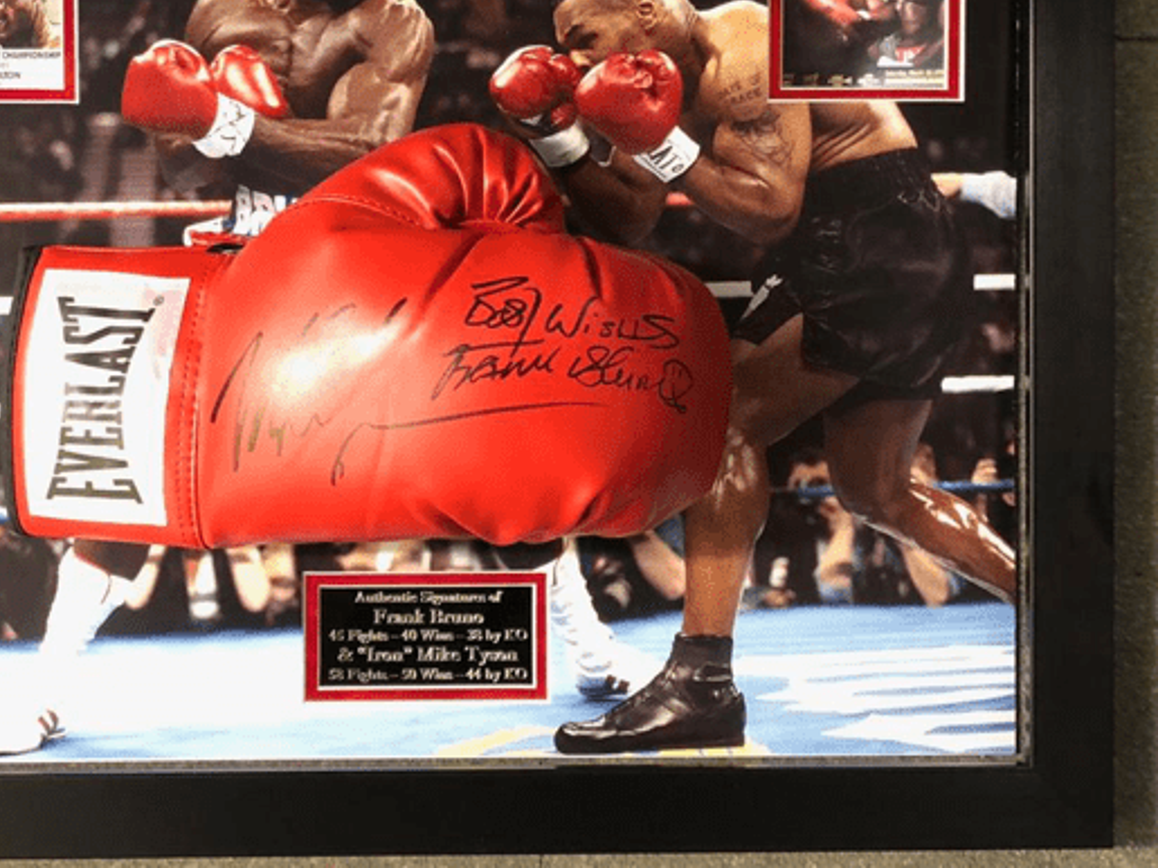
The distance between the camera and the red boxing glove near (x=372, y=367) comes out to 836 mm.
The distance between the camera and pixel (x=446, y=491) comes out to 841 mm.
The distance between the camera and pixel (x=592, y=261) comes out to 860 mm.
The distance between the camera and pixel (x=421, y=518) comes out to 853 mm.
